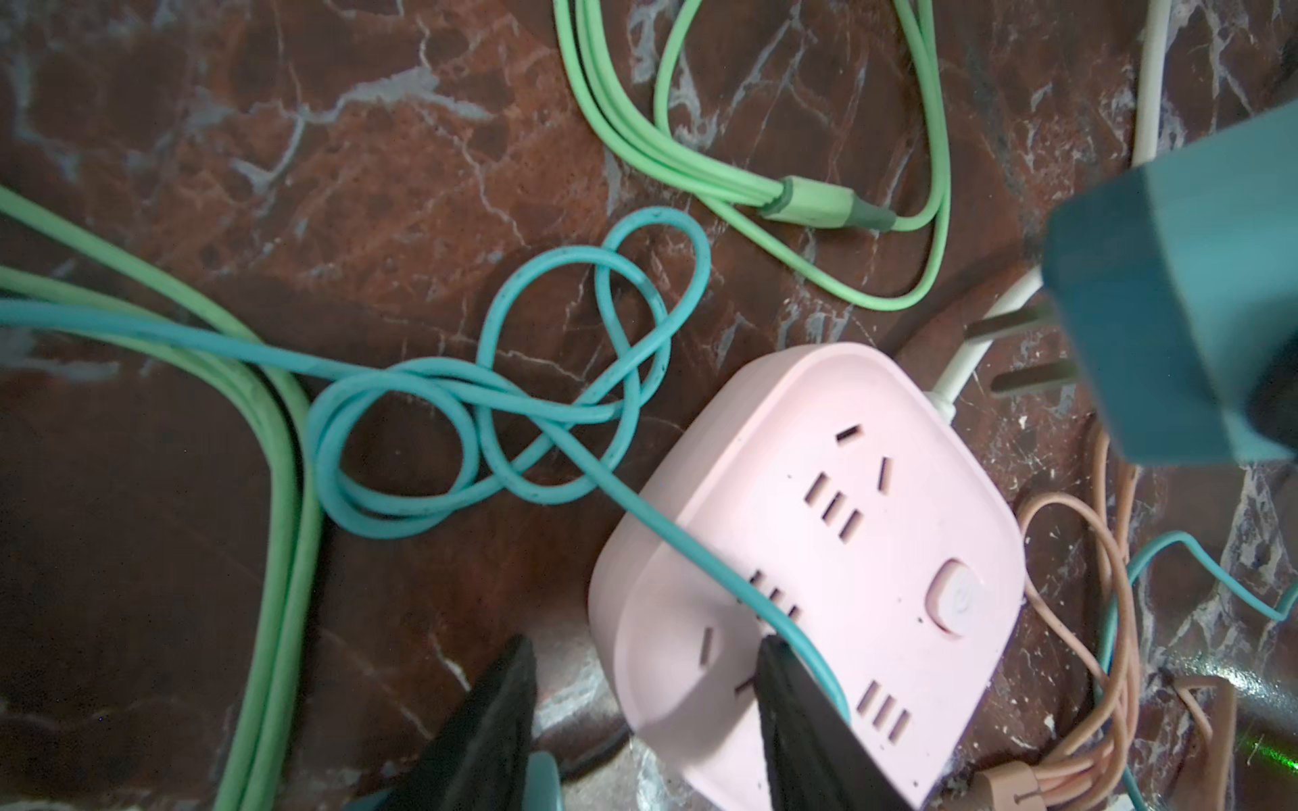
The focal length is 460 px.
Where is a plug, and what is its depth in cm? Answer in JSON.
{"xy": [1180, 301], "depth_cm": 6.2}
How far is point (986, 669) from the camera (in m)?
0.12
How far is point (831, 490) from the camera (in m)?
0.10
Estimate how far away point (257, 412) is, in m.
0.09
